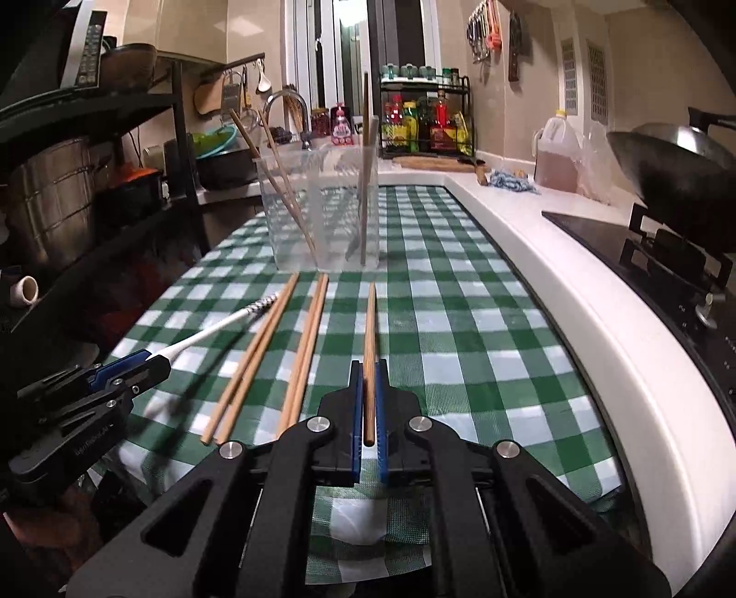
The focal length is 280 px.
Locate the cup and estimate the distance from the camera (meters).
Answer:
(321,207), 0.321 meters

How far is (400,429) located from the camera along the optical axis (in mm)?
80

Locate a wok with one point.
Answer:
(676, 161)

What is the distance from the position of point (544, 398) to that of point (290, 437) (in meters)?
0.192

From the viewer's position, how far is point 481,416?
0.566ft

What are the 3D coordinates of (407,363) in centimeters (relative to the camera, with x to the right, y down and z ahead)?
(3.2, 5.0, 22.2)

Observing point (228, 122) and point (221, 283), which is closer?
point (221, 283)

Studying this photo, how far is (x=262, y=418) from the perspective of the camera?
0.177 metres

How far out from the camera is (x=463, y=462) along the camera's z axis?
6.2cm

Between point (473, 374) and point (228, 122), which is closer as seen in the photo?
point (473, 374)

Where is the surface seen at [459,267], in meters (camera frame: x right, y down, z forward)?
(0.119, -0.045, 0.355)

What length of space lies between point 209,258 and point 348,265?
262mm

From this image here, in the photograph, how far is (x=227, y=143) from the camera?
1.037 metres

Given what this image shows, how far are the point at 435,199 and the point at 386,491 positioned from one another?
661 mm

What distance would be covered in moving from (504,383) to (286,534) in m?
0.197

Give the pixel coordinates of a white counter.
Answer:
(598,294)

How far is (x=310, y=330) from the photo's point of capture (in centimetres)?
25.7

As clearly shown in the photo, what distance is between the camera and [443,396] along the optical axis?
0.192 meters

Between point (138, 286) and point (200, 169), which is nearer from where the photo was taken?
point (138, 286)

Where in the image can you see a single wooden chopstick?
(369,331)

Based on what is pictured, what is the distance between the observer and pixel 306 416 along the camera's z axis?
183 millimetres
